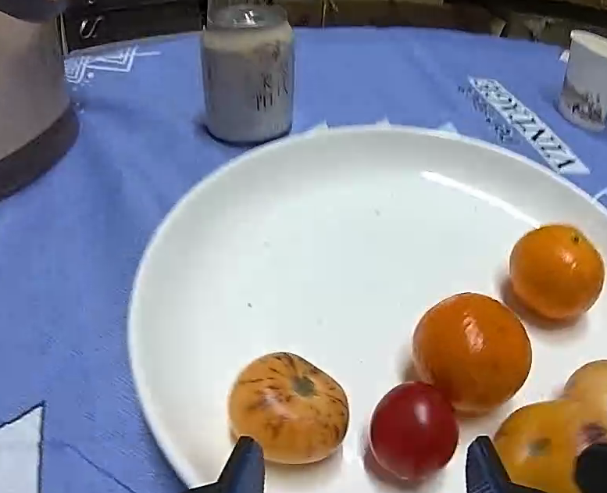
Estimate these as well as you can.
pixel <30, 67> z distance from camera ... 11.2 in
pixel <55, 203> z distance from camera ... 11.6 in
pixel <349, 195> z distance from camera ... 10.8 in
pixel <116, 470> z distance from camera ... 6.5 in
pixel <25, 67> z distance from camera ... 11.0 in
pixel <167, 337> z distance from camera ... 7.1 in
